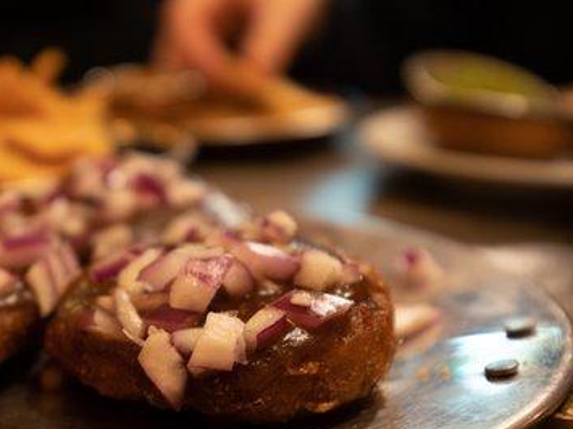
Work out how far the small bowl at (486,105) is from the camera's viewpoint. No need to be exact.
Roughly 0.63 m.
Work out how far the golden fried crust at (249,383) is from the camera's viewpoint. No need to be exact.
Roughly 0.34 m.
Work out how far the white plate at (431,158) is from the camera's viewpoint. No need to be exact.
Roughly 0.64 m.
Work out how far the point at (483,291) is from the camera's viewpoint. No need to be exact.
Roughly 0.42 m.
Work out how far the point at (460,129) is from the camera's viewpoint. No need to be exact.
Roughly 0.65 m.
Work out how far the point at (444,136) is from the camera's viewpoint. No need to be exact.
Roughly 0.66 m.
